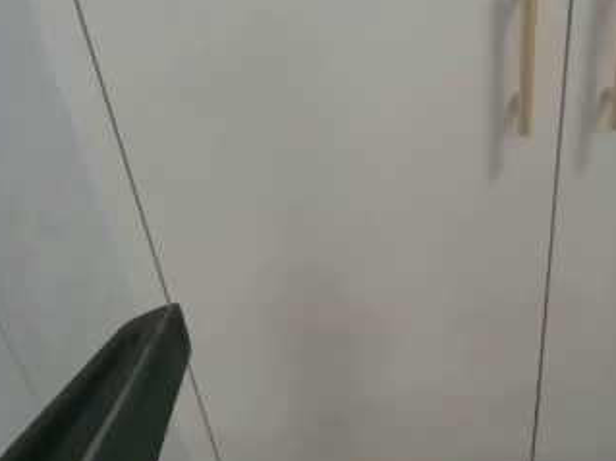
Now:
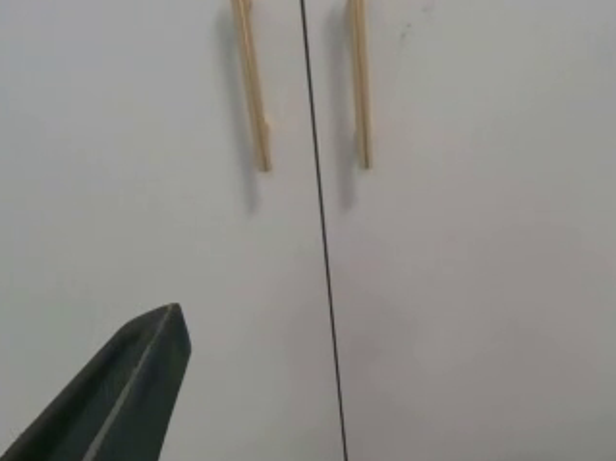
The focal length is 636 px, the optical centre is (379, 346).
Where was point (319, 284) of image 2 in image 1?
[544, 243]
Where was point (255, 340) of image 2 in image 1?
[476, 300]
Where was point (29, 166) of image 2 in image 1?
[304, 137]
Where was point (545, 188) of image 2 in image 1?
out of view
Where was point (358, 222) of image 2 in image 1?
[590, 183]
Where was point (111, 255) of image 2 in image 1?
[360, 220]
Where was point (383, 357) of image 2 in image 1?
[588, 313]
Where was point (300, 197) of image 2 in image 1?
[543, 160]
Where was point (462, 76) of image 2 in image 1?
out of view
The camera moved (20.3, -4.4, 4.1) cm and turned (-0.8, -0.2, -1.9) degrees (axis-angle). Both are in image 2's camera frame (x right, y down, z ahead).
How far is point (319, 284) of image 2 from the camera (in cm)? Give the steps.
In image 1: (544, 243)
Lens distortion: small
Corrected for the turn = (544, 243) rotated by (0.8, 0.2, 1.9) degrees = (550, 239)
Shift in x = 550 - 319 = 231 px
Pixels from centre = 550 - 379 = 171 px
Depth = (focal length * move right - pixels from centre * move ahead) / shift = (636 * 20.3 - 171 * 4.1) / 231 = (12910.8 - 701.1) / 231 = 12209.7 / 231 = 52.9 cm
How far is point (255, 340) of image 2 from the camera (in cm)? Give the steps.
In image 1: (476, 300)
Lens distortion: small
Corrected for the turn = (476, 300) rotated by (0.8, 0.2, 1.9) degrees = (480, 294)
Shift in x = 480 - 255 = 225 px
Pixels from centre = 480 - 379 = 101 px
Depth = (focal length * move right - pixels from centre * move ahead) / shift = (636 * 20.3 - 101 * 4.1) / 225 = (12910.8 - 414.1) / 225 = 12496.7 / 225 = 55.5 cm
